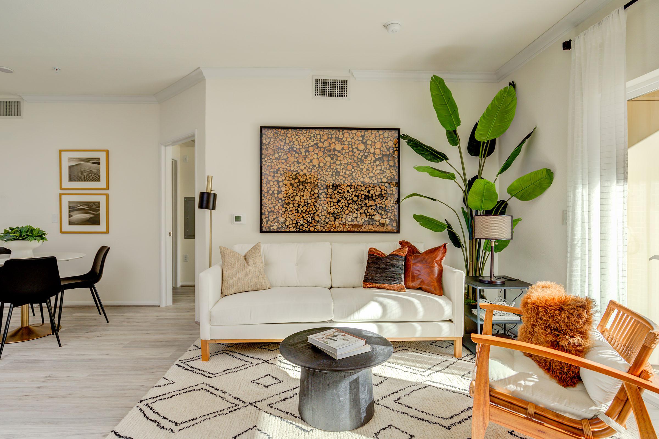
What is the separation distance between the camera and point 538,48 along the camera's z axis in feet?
10.1

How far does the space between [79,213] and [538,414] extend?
16.5ft

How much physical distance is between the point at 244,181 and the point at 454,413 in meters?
2.78

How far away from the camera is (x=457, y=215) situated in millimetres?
3713

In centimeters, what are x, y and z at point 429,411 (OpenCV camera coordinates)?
(57, 109, 198)

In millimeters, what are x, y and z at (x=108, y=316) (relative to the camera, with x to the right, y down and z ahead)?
(-2491, 1093, 3955)

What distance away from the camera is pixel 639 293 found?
88.4 inches

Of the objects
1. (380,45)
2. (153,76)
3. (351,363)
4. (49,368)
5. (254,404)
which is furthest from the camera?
(153,76)

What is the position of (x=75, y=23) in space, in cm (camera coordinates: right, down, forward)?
(-201, -155, 277)

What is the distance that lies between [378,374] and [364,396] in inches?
25.1

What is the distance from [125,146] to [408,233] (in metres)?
3.60

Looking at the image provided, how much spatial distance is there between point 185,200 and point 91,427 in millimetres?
4239

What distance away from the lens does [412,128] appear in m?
3.73

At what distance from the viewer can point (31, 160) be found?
4.34m

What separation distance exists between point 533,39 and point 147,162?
4332 millimetres

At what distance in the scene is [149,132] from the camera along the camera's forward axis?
436cm

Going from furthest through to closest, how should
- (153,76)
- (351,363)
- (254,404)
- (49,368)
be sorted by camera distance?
(153,76)
(49,368)
(254,404)
(351,363)

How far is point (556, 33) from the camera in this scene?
284cm

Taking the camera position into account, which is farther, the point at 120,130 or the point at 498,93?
the point at 120,130

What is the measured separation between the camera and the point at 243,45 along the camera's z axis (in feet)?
10.3

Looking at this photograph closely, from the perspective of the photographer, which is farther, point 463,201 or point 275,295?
point 463,201

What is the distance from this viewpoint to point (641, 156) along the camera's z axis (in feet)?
7.32

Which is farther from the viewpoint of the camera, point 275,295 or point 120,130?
point 120,130
